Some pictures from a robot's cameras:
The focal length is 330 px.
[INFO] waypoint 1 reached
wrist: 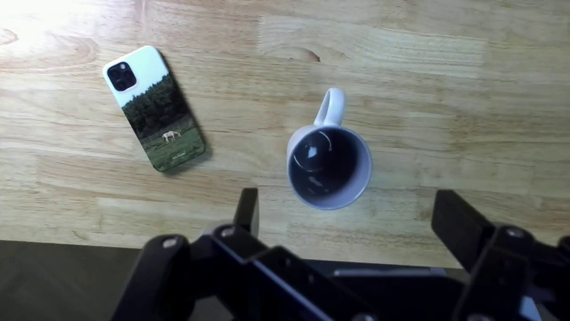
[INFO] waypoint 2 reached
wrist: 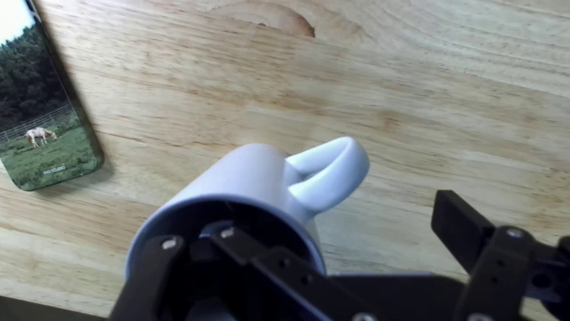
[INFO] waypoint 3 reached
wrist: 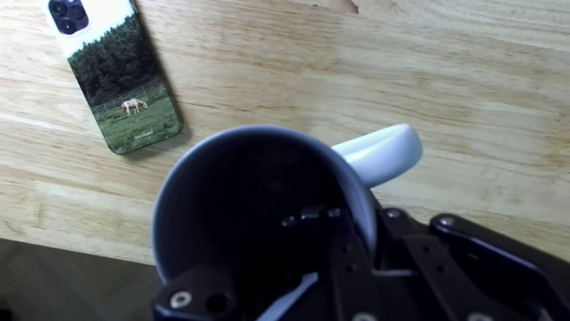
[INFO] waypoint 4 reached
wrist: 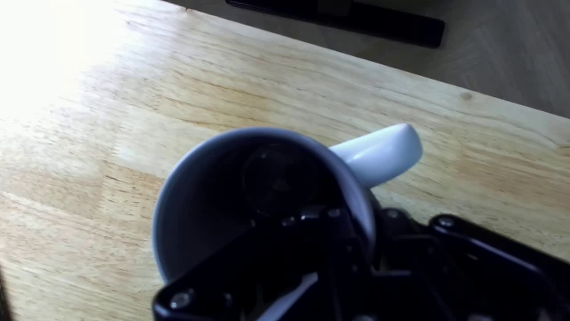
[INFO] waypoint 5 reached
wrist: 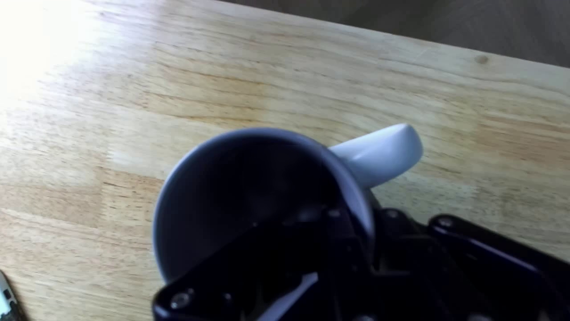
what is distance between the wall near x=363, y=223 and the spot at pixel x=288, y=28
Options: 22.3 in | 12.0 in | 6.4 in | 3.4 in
6.4 in
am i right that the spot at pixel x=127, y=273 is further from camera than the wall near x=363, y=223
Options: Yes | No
Yes
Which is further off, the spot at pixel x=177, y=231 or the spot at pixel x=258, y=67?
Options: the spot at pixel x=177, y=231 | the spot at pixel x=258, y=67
the spot at pixel x=258, y=67
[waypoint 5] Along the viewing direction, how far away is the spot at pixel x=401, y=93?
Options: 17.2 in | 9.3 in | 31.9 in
9.3 in
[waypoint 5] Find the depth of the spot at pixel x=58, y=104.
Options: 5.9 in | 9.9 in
9.9 in
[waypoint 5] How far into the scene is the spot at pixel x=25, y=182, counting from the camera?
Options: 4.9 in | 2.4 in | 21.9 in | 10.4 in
10.4 in
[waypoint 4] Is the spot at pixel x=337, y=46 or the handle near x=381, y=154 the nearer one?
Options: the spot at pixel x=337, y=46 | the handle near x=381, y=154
the handle near x=381, y=154
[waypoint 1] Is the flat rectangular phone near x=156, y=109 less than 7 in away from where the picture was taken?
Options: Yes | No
No
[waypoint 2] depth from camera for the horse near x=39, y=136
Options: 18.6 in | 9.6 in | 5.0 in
9.6 in
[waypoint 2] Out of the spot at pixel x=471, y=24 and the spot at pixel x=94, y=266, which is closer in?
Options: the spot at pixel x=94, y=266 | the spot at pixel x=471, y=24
the spot at pixel x=471, y=24
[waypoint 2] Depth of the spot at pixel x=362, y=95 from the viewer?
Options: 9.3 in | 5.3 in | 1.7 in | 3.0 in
9.3 in
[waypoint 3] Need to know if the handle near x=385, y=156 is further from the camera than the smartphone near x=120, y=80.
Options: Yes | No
No
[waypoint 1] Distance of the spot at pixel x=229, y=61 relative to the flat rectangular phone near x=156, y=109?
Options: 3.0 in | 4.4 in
4.4 in
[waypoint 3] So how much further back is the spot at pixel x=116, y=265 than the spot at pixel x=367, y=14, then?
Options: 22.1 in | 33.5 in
33.5 in
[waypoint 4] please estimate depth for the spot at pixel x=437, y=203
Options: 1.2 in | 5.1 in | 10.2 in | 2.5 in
10.2 in
